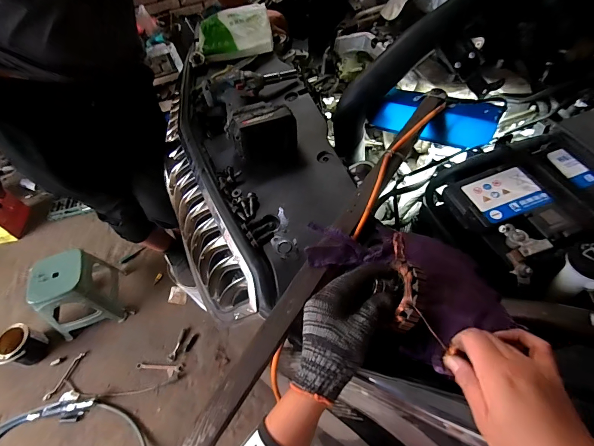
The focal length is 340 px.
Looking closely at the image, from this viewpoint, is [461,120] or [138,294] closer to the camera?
[461,120]

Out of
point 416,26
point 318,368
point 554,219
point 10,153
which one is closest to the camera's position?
point 318,368

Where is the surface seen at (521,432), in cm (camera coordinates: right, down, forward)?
(16.3, 15.2, 24.7)

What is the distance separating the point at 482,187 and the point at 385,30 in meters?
0.645

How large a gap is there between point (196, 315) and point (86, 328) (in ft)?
1.816

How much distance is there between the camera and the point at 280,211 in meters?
0.557

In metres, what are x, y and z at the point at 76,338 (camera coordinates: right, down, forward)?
(-1.077, 0.561, 1.637)

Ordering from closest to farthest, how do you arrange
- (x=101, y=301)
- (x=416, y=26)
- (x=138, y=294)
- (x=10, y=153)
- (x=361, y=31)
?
(x=416, y=26), (x=10, y=153), (x=361, y=31), (x=101, y=301), (x=138, y=294)

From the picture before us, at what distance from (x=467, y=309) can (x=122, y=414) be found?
1.567 metres

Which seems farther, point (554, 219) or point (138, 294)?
point (138, 294)

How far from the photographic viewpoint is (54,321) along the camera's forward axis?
161.0cm

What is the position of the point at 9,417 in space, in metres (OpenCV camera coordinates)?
(-1.242, 0.838, 1.448)

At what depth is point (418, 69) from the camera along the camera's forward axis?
2.649 ft

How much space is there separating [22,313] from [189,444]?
75.68 inches

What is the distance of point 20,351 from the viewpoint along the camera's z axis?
59.91 inches

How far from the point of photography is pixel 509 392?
257 millimetres

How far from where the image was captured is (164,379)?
58.61 inches

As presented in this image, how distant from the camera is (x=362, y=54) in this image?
1.014m

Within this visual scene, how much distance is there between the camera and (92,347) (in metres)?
1.619

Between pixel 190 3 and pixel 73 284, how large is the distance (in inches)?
71.73

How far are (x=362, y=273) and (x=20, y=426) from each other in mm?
1828

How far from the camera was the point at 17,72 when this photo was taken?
0.657m

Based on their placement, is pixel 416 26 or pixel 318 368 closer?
pixel 318 368
